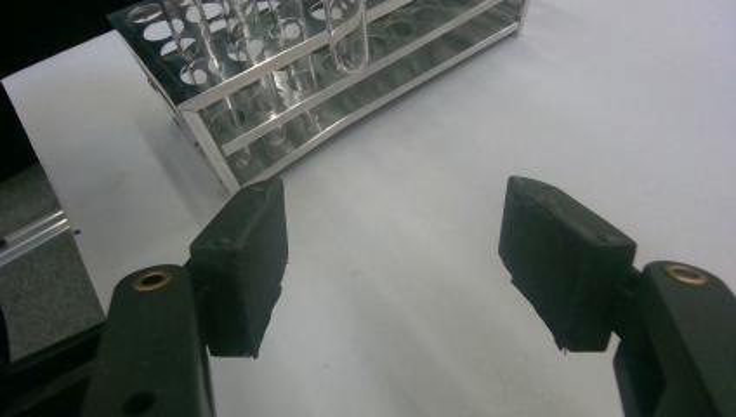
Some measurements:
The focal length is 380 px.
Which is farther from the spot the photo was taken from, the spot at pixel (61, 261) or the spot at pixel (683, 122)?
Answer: spot at pixel (61, 261)
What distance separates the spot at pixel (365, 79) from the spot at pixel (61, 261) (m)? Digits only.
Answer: 1.117
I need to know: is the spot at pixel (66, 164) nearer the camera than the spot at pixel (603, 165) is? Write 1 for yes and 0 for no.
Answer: 0
